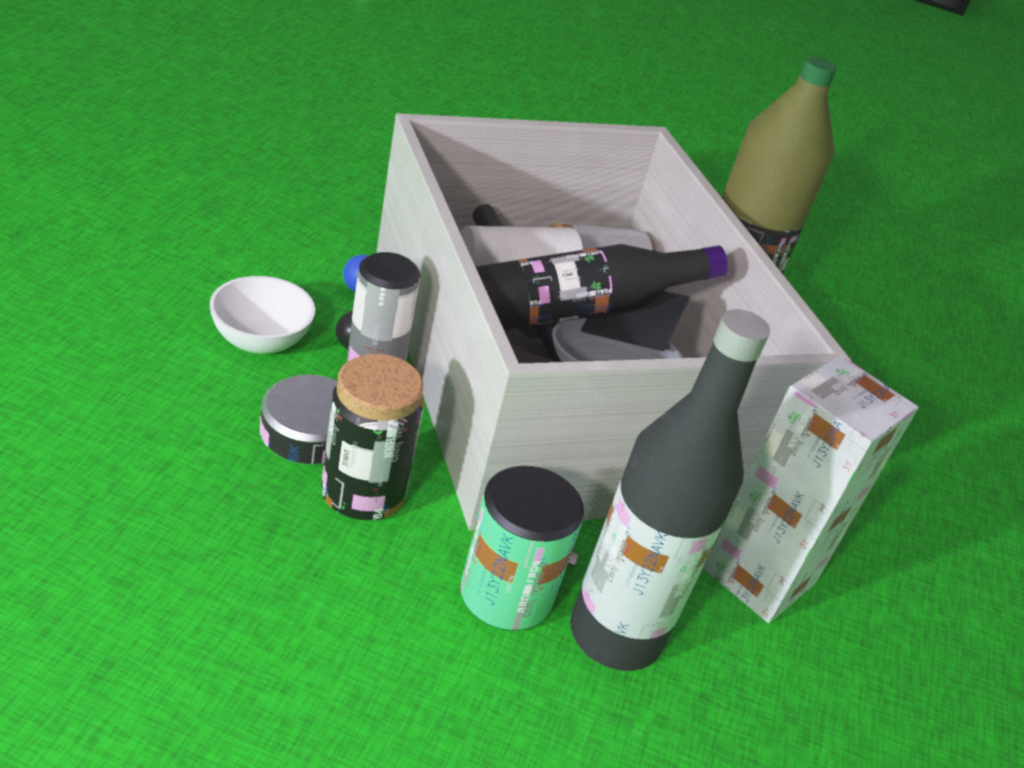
line length the bowl at pixel [262, 313] to the bottle at pixel [591, 281]: 13.0 inches.
the bottle at pixel [591, 281] distance from lens: 36.3 inches.
depth order the bowl at pixel [262, 313] vs the can at pixel [298, 418] - farther: The bowl.
more distant of the jar at pixel [372, 436] / the point at [347, 22]: The point at [347, 22].
